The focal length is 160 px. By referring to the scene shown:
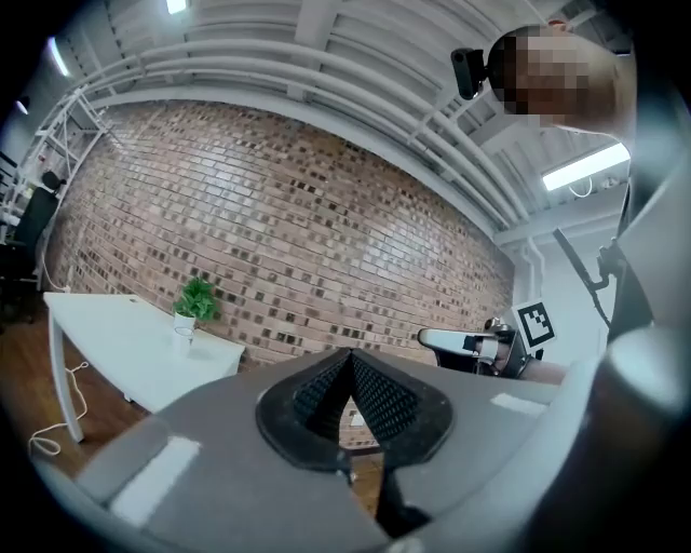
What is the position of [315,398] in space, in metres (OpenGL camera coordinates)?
(-0.016, -0.063, -0.068)

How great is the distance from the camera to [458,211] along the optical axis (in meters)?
1.480

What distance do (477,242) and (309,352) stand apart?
199.2 centimetres

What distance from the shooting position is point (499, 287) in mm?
1649

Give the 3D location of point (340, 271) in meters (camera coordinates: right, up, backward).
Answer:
(-0.043, 0.004, -0.978)

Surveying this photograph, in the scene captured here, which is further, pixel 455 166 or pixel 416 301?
pixel 455 166

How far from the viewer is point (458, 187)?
1.546 m

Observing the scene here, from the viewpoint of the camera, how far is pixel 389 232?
1.130m

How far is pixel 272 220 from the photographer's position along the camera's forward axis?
876 millimetres

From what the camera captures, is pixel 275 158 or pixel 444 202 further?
pixel 444 202

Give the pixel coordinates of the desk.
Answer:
(119, 348)

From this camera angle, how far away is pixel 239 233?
2.645ft

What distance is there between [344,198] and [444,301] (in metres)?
1.141

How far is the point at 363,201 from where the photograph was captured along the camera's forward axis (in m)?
1.090

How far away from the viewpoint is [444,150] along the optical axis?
1037mm

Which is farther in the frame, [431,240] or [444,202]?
[444,202]

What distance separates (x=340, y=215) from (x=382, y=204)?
35.5cm

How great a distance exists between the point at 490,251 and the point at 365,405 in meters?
2.396
